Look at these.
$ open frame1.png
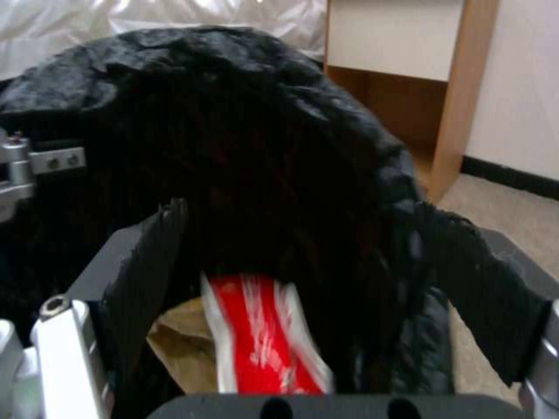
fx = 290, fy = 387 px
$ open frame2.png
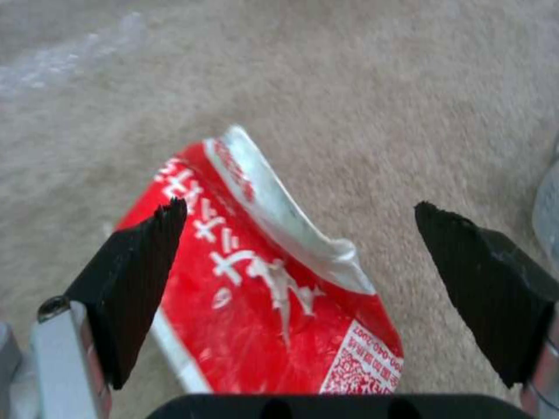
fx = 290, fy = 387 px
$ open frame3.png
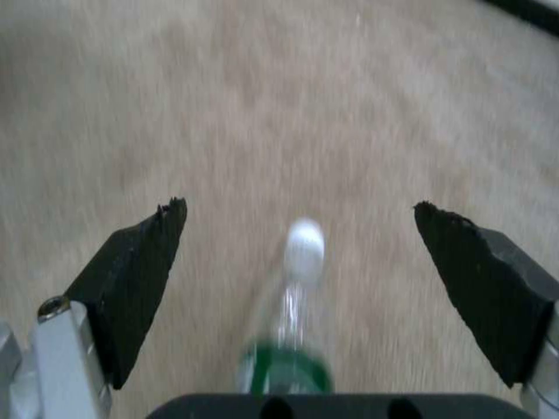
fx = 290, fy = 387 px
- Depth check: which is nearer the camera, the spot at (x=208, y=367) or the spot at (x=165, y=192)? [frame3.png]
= spot at (x=208, y=367)
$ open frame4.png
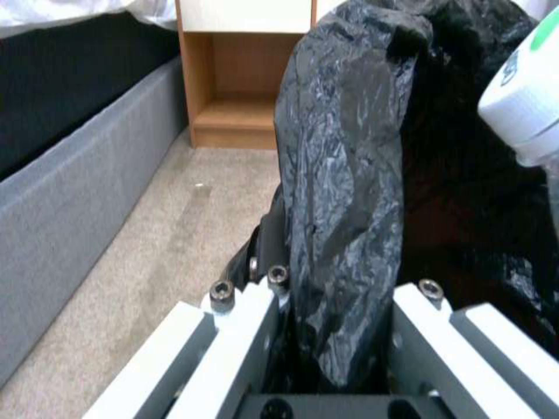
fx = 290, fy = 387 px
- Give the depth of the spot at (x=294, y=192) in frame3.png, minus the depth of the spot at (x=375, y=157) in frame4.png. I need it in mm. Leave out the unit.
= 196
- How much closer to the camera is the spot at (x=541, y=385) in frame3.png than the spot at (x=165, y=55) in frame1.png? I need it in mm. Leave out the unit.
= 115
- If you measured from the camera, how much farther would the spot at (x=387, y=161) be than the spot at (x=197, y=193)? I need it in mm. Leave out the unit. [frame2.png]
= 50
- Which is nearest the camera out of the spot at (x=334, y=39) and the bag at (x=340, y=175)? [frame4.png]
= bag at (x=340, y=175)
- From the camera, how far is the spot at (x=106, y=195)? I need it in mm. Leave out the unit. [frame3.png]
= 240
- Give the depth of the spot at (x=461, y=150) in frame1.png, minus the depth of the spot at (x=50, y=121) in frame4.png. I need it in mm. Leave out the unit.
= 433
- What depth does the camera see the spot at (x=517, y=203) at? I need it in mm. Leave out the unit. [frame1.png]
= 856
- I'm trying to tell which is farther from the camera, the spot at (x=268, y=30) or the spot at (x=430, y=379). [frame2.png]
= spot at (x=268, y=30)
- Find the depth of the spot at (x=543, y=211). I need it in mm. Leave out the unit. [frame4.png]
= 181
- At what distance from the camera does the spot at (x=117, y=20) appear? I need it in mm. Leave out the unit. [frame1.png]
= 516
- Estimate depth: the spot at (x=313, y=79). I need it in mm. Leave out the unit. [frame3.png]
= 406
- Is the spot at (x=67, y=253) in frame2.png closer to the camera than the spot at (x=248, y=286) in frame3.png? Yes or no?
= Yes
